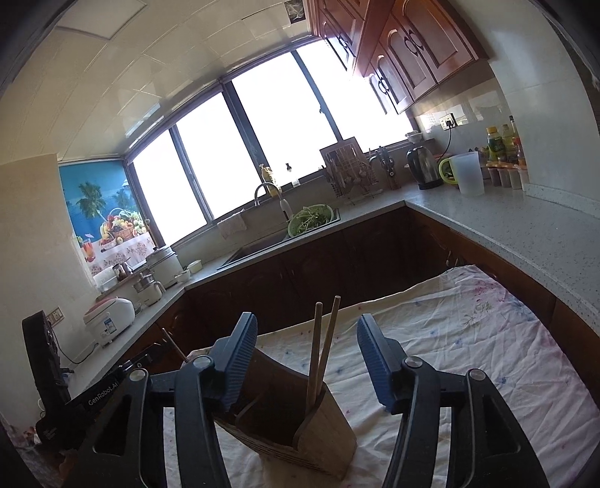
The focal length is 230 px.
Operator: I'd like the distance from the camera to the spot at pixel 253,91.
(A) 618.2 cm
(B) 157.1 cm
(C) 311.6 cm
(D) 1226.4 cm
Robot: (B) 157.1 cm
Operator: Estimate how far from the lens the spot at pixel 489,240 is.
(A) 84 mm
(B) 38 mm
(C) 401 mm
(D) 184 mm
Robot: (C) 401 mm
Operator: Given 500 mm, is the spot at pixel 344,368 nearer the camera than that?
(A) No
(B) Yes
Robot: (B) Yes
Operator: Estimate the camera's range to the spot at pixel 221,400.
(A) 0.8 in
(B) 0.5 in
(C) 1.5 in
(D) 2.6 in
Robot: (D) 2.6 in
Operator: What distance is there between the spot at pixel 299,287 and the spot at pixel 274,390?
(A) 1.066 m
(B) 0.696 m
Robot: (A) 1.066 m
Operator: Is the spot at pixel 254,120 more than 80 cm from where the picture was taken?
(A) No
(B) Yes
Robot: (B) Yes
